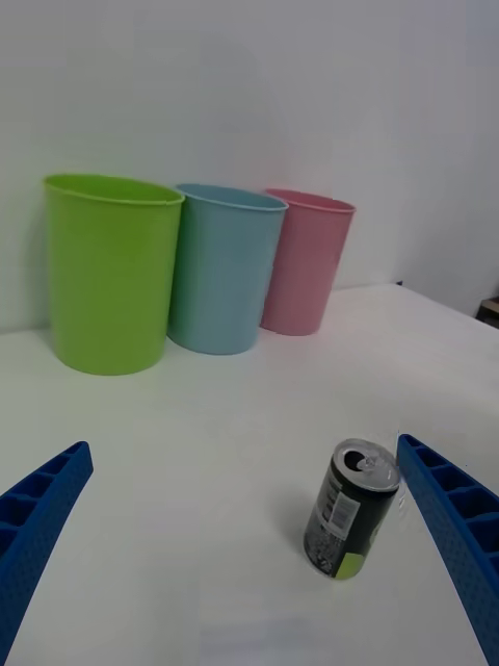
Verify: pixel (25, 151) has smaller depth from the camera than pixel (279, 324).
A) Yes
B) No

A

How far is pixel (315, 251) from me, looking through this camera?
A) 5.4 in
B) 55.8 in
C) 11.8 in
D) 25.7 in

D

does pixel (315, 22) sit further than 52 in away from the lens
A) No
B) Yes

A

